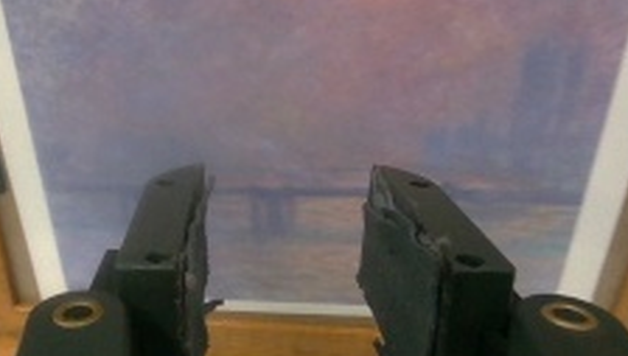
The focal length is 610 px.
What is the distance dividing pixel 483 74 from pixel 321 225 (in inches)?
2.38

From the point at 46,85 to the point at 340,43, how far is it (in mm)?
81

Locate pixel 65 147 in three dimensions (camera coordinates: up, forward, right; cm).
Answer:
(0.9, 16.9, -7.2)

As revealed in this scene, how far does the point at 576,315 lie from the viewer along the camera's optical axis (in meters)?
0.070

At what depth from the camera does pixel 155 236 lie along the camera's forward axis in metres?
0.080

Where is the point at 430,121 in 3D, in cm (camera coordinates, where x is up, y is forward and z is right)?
(1.5, 16.5, 2.9)

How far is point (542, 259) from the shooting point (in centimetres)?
18.1

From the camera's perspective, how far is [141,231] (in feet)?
0.268

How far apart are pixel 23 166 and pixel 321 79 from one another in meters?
0.092

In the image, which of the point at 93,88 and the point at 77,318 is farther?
the point at 93,88

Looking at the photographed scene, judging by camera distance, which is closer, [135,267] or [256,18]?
[135,267]

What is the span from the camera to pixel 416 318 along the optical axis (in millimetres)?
83

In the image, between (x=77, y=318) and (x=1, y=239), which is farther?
(x=1, y=239)

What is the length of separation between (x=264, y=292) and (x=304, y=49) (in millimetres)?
80

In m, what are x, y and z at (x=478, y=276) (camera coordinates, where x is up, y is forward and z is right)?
(-0.011, 0.074, 0.019)

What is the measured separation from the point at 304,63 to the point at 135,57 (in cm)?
4.4

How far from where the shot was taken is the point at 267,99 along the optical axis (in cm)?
16.3

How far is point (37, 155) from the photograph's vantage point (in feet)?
0.560

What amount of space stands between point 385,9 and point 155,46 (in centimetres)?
5.9

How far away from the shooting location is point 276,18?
15.3 cm

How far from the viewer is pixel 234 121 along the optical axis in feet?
0.544
